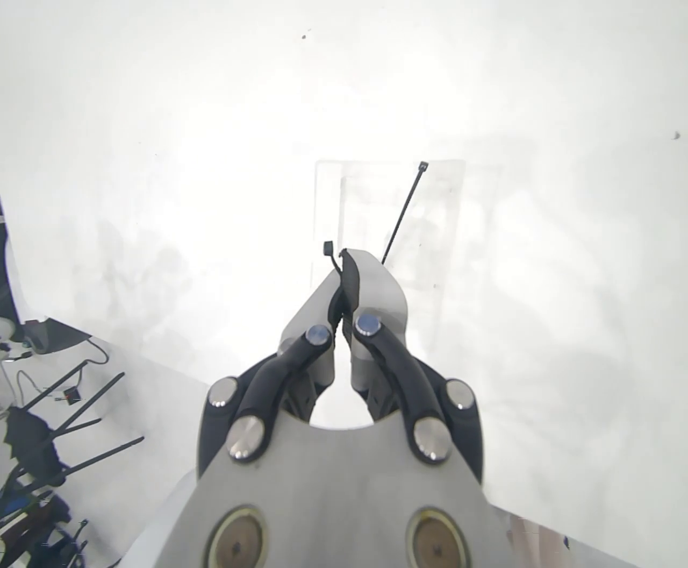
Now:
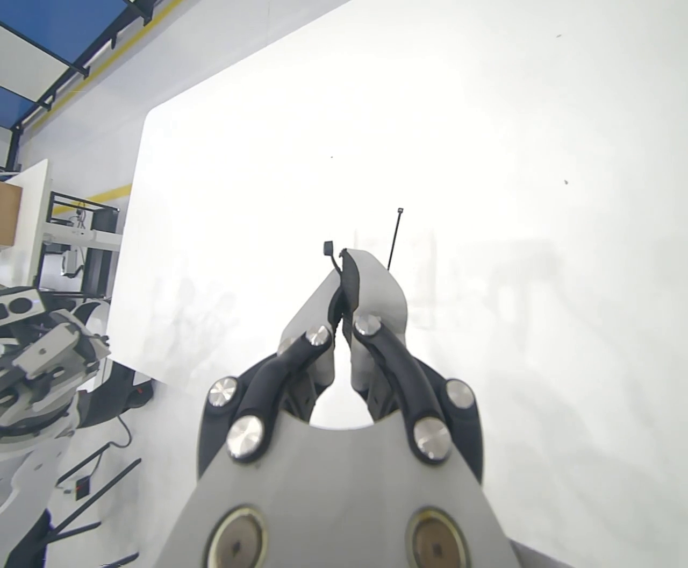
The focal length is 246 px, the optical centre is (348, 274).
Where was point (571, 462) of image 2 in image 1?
[559, 455]
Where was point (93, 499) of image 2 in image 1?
[87, 404]
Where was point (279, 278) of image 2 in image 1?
[236, 236]
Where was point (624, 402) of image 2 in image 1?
[636, 413]
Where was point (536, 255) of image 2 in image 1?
[596, 243]
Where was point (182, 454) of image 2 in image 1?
[165, 367]
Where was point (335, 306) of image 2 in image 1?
on the gripper
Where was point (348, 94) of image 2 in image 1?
out of view
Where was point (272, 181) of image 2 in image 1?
[207, 74]
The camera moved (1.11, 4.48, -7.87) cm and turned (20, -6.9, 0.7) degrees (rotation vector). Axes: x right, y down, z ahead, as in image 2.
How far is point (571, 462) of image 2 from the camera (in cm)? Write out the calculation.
Same point in image 1: (559, 455)
Lens distortion: small
With the camera's turn undone = (559, 455) rotated by (-20, 6.9, -0.7) degrees = (756, 698)
Shift in y = 698 - 462 = 236 px
Pixels from centre = 698 - 274 = 424 px
Depth = (focal length * move down - pixels from centre * move ahead) / shift = (246 * 4.48 - 424 * (-7.87)) / 236 = (1102.08 - (-3336.88)) / 236 = 4438.96 / 236 = 18.8 cm
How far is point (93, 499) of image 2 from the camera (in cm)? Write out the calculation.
Same point in image 1: (87, 404)
Lens distortion: too large to triangulate
Depth ~ 143.1 cm
